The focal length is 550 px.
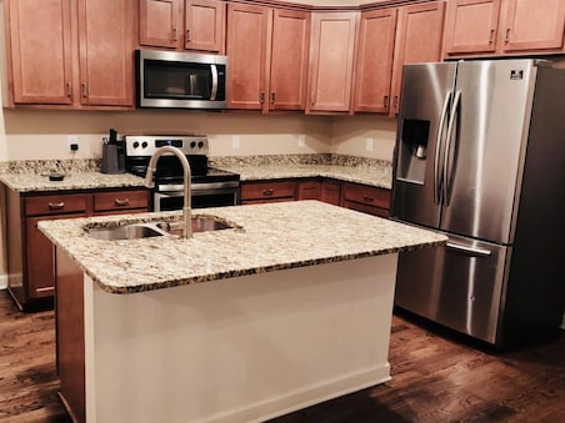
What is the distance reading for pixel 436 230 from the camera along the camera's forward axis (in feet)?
12.0

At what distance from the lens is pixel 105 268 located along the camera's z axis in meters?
1.79

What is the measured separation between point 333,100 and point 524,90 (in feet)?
6.47

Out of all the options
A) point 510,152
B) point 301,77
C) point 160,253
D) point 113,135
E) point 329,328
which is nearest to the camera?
point 160,253

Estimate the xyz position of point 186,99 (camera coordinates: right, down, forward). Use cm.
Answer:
(-75, -88, 421)

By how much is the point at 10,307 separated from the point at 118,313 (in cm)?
211

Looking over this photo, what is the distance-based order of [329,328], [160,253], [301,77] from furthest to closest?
1. [301,77]
2. [329,328]
3. [160,253]

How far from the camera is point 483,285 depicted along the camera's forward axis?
11.4ft

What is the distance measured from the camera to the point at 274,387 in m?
2.52

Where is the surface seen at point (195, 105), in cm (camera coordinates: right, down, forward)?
(-69, -84, 425)

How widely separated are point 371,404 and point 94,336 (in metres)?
1.47

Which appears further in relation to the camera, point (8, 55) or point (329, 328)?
point (8, 55)

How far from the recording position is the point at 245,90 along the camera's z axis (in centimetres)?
463

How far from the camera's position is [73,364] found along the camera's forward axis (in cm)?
230

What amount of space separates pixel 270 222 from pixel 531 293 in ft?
6.27

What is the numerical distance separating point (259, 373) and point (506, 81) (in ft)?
7.07

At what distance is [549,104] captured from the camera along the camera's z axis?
326 cm

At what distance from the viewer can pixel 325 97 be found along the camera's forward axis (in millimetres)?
4904

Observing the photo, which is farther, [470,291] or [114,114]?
[114,114]

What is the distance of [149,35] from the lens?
401 centimetres

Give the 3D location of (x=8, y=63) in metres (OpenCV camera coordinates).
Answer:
(-1.87, -1.01, 3.56)

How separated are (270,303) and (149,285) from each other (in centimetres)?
80

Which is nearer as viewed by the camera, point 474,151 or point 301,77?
point 474,151
